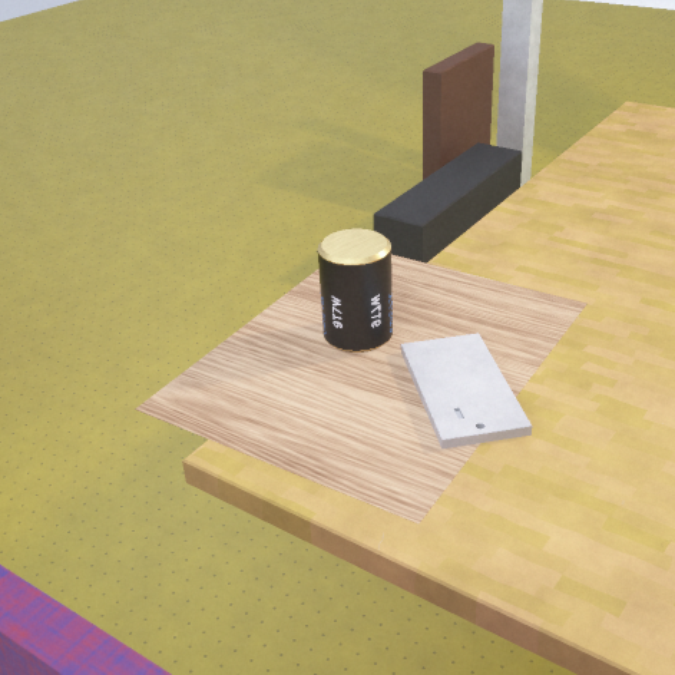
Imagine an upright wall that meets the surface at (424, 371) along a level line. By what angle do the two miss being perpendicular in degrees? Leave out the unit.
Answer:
0
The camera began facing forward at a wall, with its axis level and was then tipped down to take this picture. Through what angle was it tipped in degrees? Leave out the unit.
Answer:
33
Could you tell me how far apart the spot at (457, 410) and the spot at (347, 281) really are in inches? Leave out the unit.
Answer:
6.6
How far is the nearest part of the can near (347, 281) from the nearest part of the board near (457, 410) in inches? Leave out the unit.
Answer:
0.8
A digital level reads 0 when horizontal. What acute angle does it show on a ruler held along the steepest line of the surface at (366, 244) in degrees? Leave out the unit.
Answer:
0
